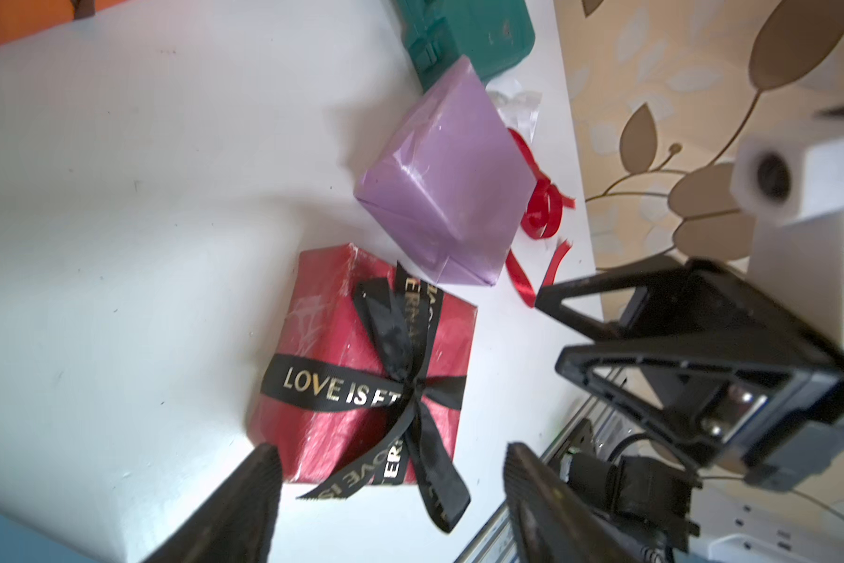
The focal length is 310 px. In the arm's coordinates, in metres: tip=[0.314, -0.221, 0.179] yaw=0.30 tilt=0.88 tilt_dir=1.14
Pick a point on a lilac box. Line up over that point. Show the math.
Lilac box: at (440, 185)
Going straight down, the gripper lands at: (263, 392)
Gap right in the picture: about 0.109 m
Gap up in the picture: about 0.138 m
Picture right, in the arm's axes = (cos(yaw), sin(yaw)) = (cos(0.30), sin(0.30)) = (0.955, 0.296)
Picture up, in the arm's axes = (-sin(yaw), cos(yaw)) = (-0.296, 0.955)
Move = gap right * picture right + gap up * picture up = 0.109 * (0.955, 0.296) + 0.138 * (-0.296, 0.955) = (0.063, 0.164) m
New position = tip + move = (0.314, -0.221) + (0.063, 0.164) = (0.377, -0.057) m
Length of the move = sqrt(0.063^2 + 0.164^2) = 0.176 m
Lined up before the move (within 0.02 m)? 0.176 >= 0.02, so no
